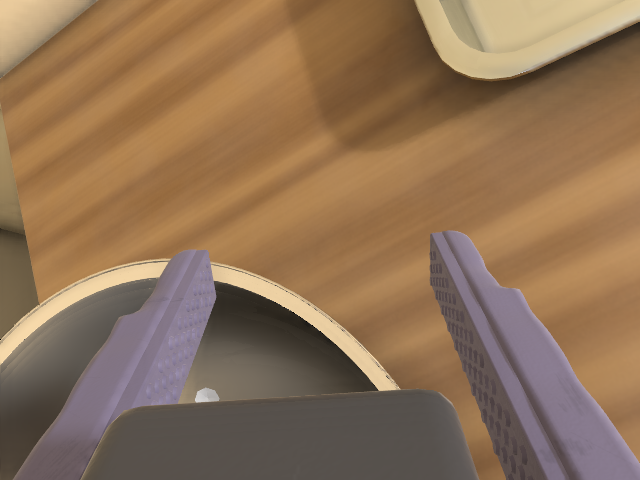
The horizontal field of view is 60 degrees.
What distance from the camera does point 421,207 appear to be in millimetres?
316

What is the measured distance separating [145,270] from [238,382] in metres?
0.107

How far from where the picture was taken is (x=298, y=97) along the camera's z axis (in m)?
0.369

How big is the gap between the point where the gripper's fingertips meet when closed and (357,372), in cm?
9.6

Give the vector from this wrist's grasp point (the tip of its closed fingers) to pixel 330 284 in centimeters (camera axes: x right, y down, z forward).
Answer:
(0.6, 1.9, 16.0)

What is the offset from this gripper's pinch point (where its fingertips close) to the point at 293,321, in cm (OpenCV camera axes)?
(-1.2, 2.8, 7.2)

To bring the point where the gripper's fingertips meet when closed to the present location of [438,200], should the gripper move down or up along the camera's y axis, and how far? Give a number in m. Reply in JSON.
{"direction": "up", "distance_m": 0.030}

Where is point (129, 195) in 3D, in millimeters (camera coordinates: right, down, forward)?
(-141, -33, 410)

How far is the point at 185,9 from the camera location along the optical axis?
431mm

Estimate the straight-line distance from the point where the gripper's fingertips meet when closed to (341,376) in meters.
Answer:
0.114

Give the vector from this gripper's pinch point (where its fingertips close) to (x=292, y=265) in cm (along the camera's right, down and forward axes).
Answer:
(-1.7, 0.8, 17.3)

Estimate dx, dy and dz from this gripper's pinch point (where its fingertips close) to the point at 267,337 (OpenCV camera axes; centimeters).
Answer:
(-2.7, 4.1, 10.9)

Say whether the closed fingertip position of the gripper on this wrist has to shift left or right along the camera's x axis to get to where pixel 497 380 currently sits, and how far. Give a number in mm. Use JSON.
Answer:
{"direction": "right", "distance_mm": 32}

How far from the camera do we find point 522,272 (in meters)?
0.286

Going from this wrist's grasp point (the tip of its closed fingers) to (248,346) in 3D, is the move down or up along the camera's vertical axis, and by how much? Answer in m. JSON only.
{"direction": "down", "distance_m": 0.048}

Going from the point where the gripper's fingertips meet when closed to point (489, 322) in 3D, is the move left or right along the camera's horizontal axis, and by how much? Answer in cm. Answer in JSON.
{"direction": "right", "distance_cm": 3.5}

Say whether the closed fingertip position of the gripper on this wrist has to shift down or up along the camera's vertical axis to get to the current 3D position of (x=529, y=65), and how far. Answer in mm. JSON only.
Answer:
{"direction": "up", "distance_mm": 90}

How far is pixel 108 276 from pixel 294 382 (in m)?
0.113

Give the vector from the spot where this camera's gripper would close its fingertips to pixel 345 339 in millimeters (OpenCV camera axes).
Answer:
(8, 26, 18)

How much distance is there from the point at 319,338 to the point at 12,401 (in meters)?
0.154
